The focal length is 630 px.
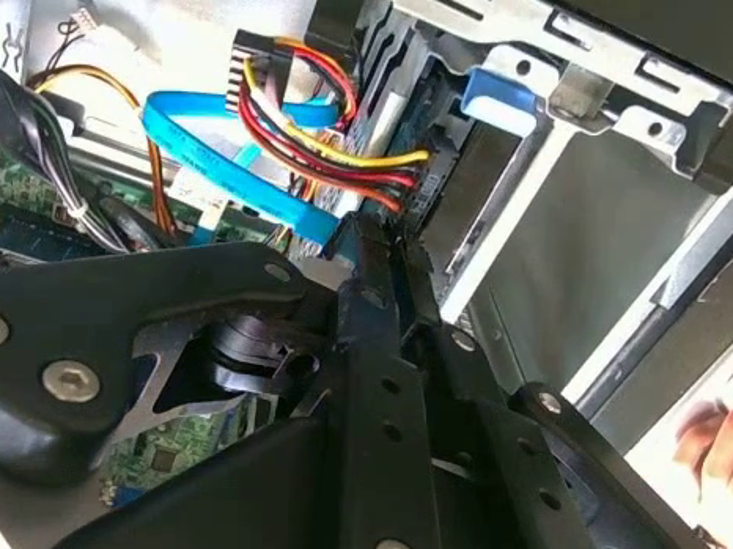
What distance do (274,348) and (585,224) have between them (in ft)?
0.557

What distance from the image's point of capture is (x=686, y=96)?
0.443 ft

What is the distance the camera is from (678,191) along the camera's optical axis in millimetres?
191

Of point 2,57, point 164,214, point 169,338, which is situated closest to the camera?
point 169,338

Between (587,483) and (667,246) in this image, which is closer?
(587,483)

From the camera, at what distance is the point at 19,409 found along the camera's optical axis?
0.062 m

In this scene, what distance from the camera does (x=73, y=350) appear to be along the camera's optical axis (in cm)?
7.2

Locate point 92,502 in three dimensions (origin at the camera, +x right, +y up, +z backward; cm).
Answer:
(-3.0, -2.5, -6.6)

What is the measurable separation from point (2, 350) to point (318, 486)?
4.0 centimetres

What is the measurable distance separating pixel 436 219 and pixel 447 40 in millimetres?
44

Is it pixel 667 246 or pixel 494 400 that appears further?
pixel 667 246

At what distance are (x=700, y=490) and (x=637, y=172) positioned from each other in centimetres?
29.1

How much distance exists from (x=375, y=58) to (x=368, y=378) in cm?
15.5

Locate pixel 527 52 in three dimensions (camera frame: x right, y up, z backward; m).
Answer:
(0.035, 0.048, -0.139)

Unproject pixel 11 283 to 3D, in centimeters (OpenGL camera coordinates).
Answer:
(-4.5, -0.1, -7.6)

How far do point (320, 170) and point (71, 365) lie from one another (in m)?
0.097

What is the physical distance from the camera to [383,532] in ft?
0.215

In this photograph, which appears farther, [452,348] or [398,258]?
[398,258]

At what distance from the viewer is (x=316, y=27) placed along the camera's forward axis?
0.124 metres

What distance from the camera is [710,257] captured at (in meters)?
0.156

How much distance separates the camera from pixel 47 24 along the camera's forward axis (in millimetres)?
271

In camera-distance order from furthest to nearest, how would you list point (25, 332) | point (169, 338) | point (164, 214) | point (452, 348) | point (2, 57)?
point (164, 214)
point (2, 57)
point (452, 348)
point (169, 338)
point (25, 332)

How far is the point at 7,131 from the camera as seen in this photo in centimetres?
19.2
